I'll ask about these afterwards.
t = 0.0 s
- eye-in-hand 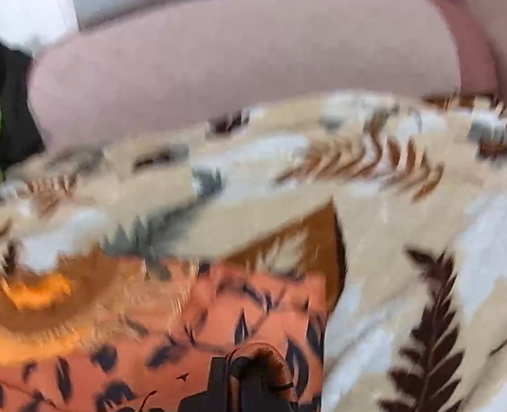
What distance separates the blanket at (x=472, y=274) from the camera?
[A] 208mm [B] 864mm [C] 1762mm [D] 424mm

A

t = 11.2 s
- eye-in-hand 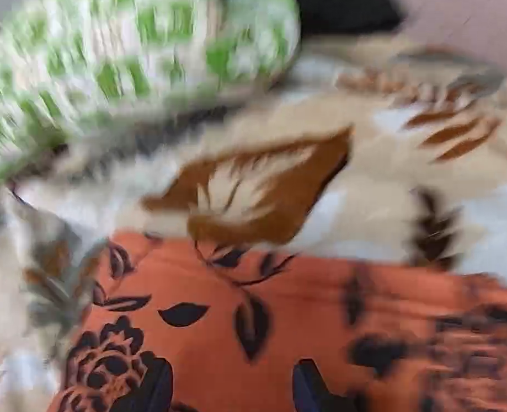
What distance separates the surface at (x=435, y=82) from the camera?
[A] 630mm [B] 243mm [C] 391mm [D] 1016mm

B

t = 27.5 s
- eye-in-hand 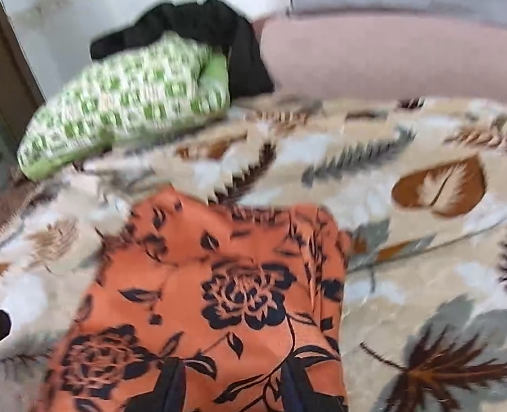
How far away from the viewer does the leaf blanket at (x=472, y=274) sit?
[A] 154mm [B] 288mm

B

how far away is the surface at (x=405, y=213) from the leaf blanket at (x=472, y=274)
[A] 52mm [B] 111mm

B

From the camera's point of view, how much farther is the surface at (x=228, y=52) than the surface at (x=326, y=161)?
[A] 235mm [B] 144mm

A

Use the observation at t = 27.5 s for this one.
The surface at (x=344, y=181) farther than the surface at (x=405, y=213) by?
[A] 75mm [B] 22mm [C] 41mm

A

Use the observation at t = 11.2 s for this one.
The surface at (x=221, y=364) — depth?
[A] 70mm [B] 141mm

B

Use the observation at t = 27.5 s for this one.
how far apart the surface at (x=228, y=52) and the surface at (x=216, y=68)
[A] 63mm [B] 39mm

A

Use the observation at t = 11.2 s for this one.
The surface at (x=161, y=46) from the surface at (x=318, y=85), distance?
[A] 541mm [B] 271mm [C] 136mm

C

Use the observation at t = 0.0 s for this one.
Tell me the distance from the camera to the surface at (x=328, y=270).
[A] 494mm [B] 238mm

B

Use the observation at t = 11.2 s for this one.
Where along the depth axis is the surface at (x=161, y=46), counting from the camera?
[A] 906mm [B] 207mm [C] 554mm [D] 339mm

B

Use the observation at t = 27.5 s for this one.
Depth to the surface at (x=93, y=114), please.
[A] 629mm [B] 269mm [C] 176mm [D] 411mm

A

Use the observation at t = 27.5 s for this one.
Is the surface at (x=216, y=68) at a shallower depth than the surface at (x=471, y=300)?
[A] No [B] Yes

A

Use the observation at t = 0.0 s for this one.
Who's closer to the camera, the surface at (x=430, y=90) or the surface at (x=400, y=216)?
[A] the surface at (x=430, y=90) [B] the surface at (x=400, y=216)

B

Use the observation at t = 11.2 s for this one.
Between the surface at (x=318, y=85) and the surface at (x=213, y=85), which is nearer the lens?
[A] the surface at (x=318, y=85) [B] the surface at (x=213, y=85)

B

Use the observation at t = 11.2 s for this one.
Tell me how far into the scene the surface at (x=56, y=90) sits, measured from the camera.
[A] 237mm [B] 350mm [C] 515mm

A

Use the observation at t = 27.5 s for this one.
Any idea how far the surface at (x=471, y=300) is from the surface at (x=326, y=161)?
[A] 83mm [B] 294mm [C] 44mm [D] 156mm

B

